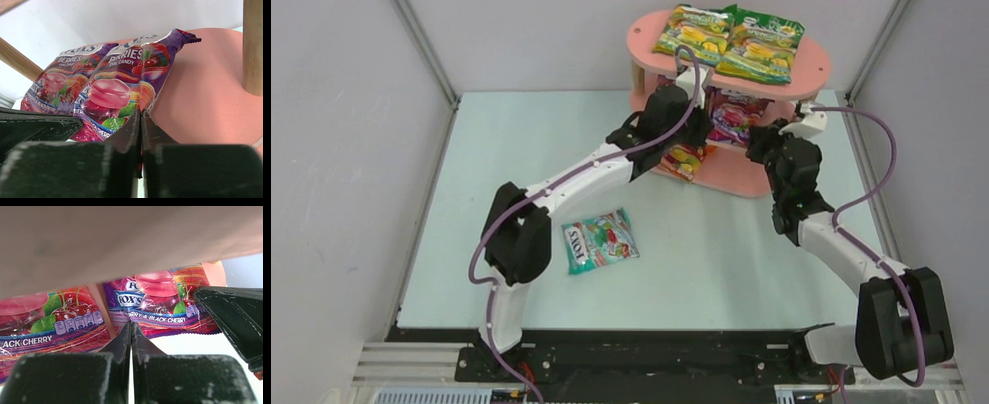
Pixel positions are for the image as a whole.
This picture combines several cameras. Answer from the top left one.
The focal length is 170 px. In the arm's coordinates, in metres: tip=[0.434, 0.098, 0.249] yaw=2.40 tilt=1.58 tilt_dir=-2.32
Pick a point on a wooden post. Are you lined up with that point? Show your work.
Wooden post: at (261, 40)
Where the gripper would land if lowered straight down: (139, 110)
Gap right in the picture ≈ 0.099 m
Gap up in the picture ≈ 0.011 m
Picture right, in the arm's axes = (cos(yaw), sin(yaw)) = (cos(2.40), sin(2.40)) = (-0.737, 0.675)
Picture up, in the arm's axes = (-sin(yaw), cos(yaw)) = (-0.675, -0.737)
Move = gap right · picture right + gap up · picture up = 0.099 · (-0.737, 0.675) + 0.011 · (-0.675, -0.737) = (-0.080, 0.059) m
Goal = tip + move = (0.434, 0.098) + (-0.080, 0.059) = (0.354, 0.157) m
Length of the move = √((-0.080)² + 0.059²) = 0.099 m
Lined up (within 0.02 m)? 0.099 ≥ 0.02, so no
